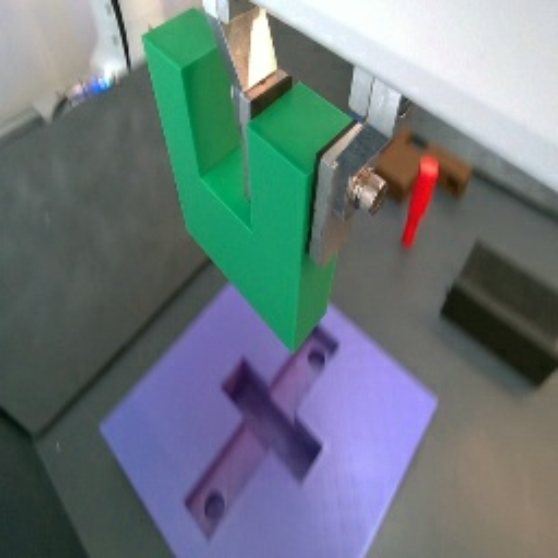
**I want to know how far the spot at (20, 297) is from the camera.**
Approx. 358 millimetres.

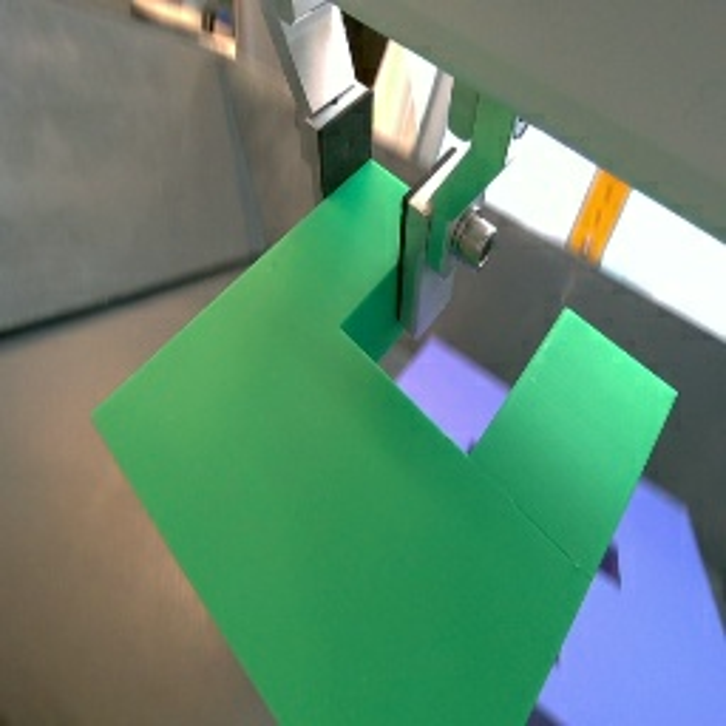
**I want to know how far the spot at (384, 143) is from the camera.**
Approx. 499 millimetres.

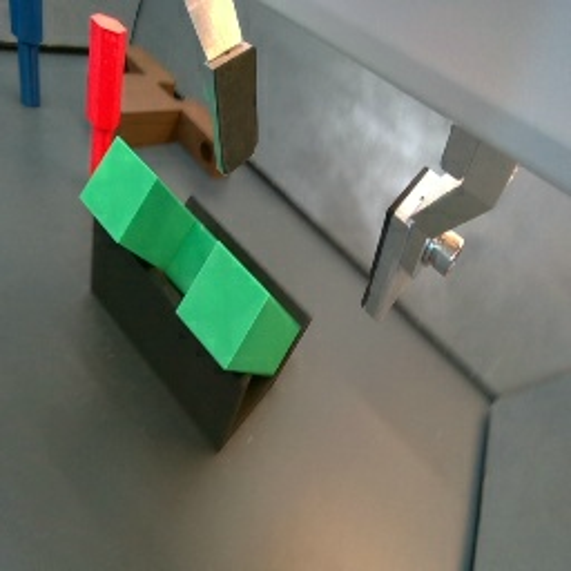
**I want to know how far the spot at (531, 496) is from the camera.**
Approx. 235 millimetres.

